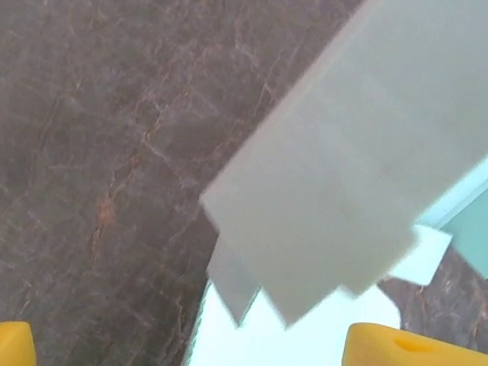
1. Calculate the end-effector-frame translation, excluding approach, that aligns the gripper with the paper box at pixel [396, 128]. (in m)
Right by 0.040 m / up by 0.042 m.
2. From the fingertips, how far forward (along the gripper axis) is the paper box at pixel [396, 128] (m)?
0.015 m.
